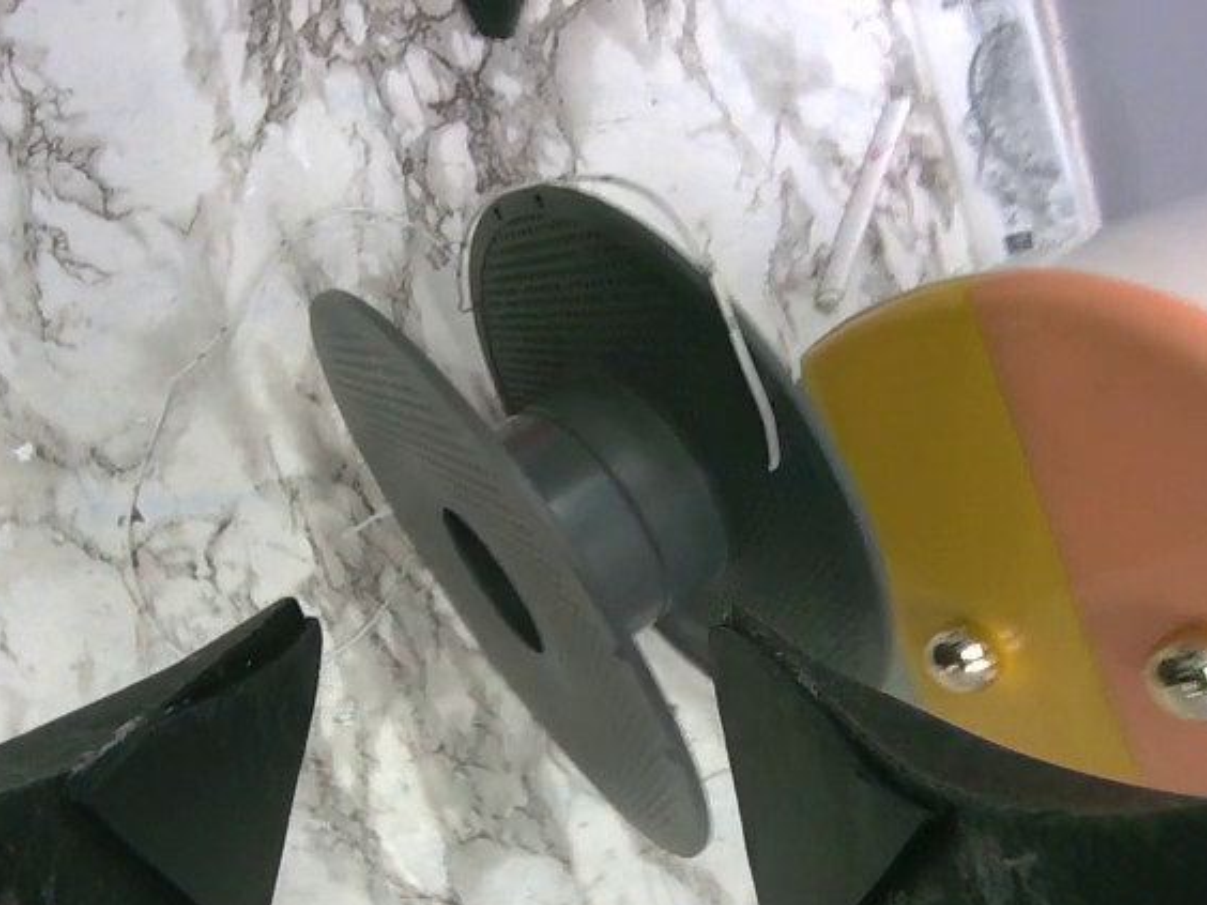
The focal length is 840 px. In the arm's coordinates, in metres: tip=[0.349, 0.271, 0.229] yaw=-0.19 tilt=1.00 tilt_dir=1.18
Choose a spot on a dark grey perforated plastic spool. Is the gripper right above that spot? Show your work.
Dark grey perforated plastic spool: pixel (583, 294)
Spot straight below the gripper: (385, 616)
Gap right in the image ≈ 0.038 m
Gap up in the image ≈ 0.089 m
Image right, in the arm's axes = (cos(yaw), sin(yaw)) = (cos(-0.19), sin(-0.19)) = (0.982, -0.189)
Image up, in the arm's axes = (-sin(yaw), cos(yaw)) = (0.189, 0.982)
Move = gap right × image right + gap up × image up = 0.038 × (0.982, -0.189) + 0.089 × (0.189, 0.982) = (0.054, 0.080) m
New position = tip + move = (0.349, 0.271) + (0.054, 0.080) = (0.403, 0.351) m
Length of the move = √(0.054² + 0.080²) = 0.097 m
Lined up (within 0.02 m)? 0.097 ≥ 0.02, so no
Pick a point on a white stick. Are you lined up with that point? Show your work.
White stick: pixel (863, 202)
Spot straight below the gripper: (385, 616)
Gap right in the image ≈ 0.242 m
Gap up in the image ≈ 0.208 m
Image right, in the arm's axes = (cos(yaw), sin(yaw)) = (cos(-0.19), sin(-0.19)) = (0.982, -0.189)
Image up, in the arm's axes = (-sin(yaw), cos(yaw)) = (0.189, 0.982)
Move = gap right × image right + gap up × image up = 0.242 × (0.982, -0.189) + 0.208 × (0.189, 0.982) = (0.277, 0.159) m
New position = tip + move = (0.349, 0.271) + (0.277, 0.159) = (0.626, 0.430) m
Length of the move = √(0.277² + 0.159²) = 0.319 m
Lined up (within 0.02 m)? 0.319 ≥ 0.02, so no
